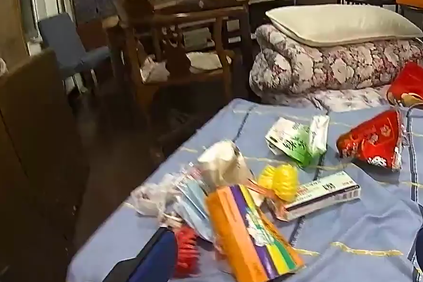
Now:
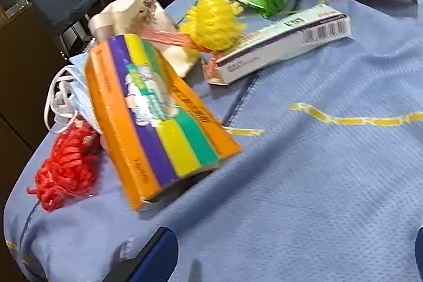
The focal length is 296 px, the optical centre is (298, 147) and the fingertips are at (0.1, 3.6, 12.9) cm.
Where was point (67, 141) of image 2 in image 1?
[184, 240]
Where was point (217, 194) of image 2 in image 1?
out of view
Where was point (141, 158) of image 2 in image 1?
[257, 263]
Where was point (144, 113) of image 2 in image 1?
[260, 239]
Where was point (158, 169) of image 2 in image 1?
[268, 269]
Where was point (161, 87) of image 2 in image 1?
[263, 223]
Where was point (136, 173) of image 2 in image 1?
[253, 270]
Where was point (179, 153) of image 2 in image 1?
[279, 263]
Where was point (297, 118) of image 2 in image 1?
[335, 250]
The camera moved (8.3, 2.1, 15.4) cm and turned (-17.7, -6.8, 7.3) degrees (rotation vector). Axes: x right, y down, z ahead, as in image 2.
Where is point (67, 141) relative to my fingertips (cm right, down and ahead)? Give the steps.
In image 1: (184, 240)
Lens distortion: too large to triangulate
Depth by eye ≈ 16.0 cm
Right of the camera ≈ -16.2 cm
Down from the camera ≈ -0.4 cm
From the fingertips = (right, down, depth) − fingertips = (-16.2, -0.4, 16.0) − (0.1, 3.6, 12.9) = (-16.3, -4.0, 3.1) cm
Between the fingers? no
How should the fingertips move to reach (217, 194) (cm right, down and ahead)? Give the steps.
In image 1: out of view, so can't triangulate
Depth by eye ≈ 14.1 cm
Right of the camera ≈ -4.0 cm
Down from the camera ≈ 2.3 cm
From the fingertips = (right, down, depth) − fingertips = (-4.0, 2.3, 14.1) − (0.1, 3.6, 12.9) = (-4.1, -1.3, 1.2) cm
Between the fingers? maybe
